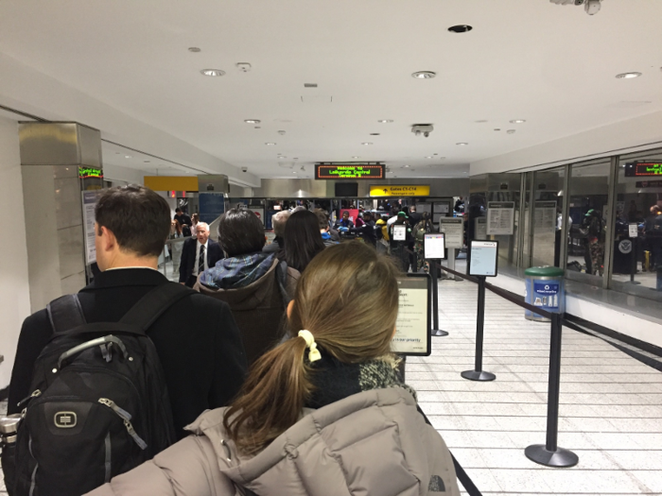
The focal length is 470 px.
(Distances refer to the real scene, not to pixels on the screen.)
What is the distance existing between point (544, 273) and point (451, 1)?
220 inches

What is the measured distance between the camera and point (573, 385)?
473 centimetres

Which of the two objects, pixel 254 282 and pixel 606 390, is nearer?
pixel 254 282

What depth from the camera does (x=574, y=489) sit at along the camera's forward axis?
2979mm

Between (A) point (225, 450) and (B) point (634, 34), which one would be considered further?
(B) point (634, 34)

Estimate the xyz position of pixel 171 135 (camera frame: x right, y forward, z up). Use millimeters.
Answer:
(-2751, 8141, 1943)

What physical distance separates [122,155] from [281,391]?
10036mm

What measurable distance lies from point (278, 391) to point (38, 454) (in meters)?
0.59

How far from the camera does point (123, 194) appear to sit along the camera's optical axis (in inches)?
54.2

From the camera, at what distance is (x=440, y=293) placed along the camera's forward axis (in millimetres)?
10031

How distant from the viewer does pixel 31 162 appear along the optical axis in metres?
4.51

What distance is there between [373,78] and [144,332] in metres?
3.83

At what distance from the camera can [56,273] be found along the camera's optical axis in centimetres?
466

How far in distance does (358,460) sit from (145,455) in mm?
607

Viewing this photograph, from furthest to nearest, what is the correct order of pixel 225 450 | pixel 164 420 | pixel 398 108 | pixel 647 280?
pixel 647 280 → pixel 398 108 → pixel 164 420 → pixel 225 450

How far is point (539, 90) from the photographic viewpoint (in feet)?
16.1

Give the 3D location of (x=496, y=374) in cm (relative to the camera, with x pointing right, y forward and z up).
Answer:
(175, 500, -134)

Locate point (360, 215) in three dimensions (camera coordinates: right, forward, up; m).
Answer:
(1.15, 18.16, 1.24)

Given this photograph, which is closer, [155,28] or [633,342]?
[633,342]

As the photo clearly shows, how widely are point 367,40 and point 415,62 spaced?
2.32 feet

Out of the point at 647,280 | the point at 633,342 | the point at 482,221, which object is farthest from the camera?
the point at 482,221

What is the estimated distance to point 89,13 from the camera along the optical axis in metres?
2.94

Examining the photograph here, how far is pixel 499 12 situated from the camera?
2.94 metres
